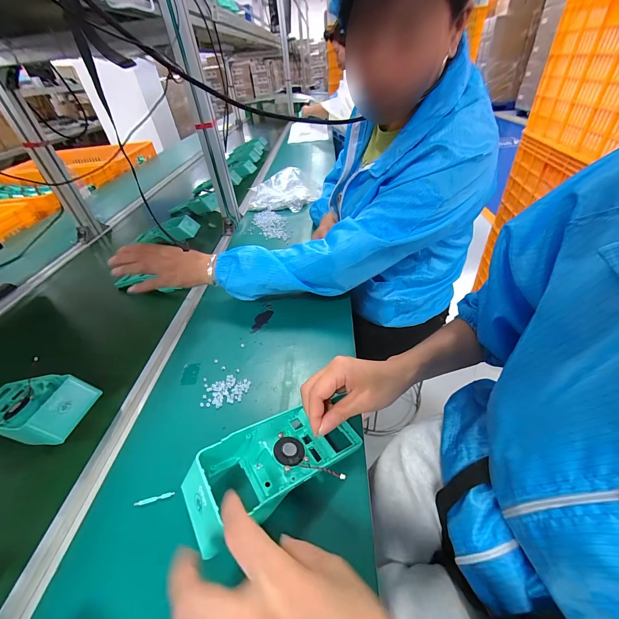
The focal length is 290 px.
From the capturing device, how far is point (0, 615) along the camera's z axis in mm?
253

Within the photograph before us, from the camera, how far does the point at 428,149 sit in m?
0.431

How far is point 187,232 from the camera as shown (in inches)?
30.11

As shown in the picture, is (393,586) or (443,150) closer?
(393,586)

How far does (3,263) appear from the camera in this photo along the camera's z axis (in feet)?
2.562

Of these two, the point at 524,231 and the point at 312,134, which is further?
the point at 312,134

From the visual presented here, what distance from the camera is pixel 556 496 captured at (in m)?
0.202

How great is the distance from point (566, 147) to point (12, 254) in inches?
66.02

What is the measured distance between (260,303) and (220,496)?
323 millimetres

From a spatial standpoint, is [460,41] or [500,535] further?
[460,41]

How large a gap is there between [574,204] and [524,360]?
0.131m

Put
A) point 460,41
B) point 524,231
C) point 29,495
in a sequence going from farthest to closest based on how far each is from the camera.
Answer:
point 460,41, point 29,495, point 524,231

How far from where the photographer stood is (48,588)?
260mm

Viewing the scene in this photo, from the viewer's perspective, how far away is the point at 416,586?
13.66 inches

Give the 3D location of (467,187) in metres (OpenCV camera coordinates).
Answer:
(0.255, -0.197, 0.464)

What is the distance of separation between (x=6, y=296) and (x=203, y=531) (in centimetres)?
72.6

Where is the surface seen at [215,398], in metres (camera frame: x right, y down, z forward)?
(-0.131, 0.124, 0.400)

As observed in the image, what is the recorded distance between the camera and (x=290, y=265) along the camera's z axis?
1.576 ft

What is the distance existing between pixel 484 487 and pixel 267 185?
0.948 m

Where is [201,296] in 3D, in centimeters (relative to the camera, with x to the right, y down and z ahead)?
(-21.9, -2.6, 58.3)

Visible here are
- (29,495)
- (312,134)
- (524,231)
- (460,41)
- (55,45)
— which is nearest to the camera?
(524,231)

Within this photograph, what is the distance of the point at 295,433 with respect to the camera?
33.9 centimetres

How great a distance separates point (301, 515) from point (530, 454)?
0.211 m
